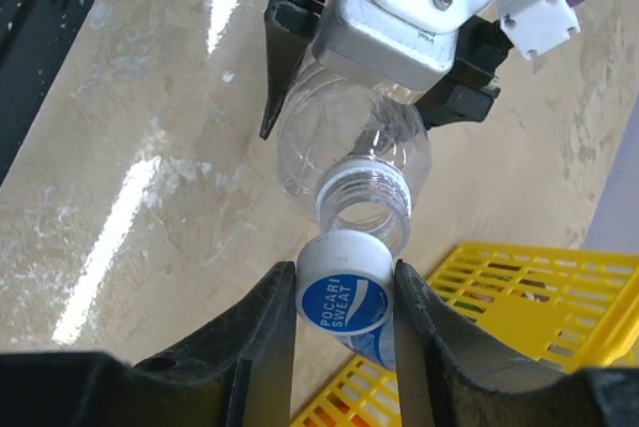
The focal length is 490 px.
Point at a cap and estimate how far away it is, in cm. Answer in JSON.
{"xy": [344, 266], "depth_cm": 13.2}
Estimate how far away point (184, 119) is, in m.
0.39
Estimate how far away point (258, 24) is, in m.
0.41
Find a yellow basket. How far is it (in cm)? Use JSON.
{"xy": [575, 310], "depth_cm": 40.1}
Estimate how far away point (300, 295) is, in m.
0.14
